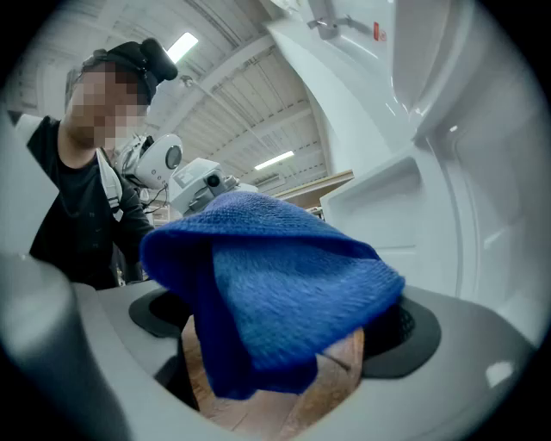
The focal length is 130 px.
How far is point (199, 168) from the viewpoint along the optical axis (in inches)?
6.90

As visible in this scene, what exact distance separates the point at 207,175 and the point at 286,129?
10.952 feet

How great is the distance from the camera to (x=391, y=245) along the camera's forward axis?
0.18 metres

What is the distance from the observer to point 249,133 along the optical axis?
106.35 inches

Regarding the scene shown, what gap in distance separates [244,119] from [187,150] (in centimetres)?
164.3

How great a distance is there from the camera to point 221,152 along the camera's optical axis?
304.5 centimetres

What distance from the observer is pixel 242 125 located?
2.51 meters

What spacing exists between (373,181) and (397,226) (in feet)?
0.28

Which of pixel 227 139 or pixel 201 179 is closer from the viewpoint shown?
pixel 201 179

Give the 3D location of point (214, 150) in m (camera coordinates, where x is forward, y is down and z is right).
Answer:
(3.023, -1.777, -1.620)

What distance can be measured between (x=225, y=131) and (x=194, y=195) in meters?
3.25

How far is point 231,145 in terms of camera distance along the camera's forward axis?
2910 millimetres

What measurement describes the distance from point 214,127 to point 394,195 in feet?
10.82

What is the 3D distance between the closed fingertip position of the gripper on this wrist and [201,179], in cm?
15.3

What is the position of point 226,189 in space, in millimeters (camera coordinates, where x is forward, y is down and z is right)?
(173, -39, -69)

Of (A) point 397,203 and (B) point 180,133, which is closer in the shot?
(A) point 397,203

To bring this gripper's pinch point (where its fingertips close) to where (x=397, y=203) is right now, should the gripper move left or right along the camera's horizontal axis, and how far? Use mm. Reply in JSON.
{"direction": "right", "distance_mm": 202}

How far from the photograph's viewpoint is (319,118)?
2226 mm

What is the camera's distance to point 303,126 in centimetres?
274.6

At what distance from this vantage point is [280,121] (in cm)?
240.6

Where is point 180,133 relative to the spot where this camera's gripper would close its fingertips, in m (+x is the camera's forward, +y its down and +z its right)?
(2.057, -1.901, -2.084)

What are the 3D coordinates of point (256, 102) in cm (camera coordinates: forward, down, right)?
(201.3, -223.1, -39.3)

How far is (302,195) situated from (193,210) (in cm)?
130.2
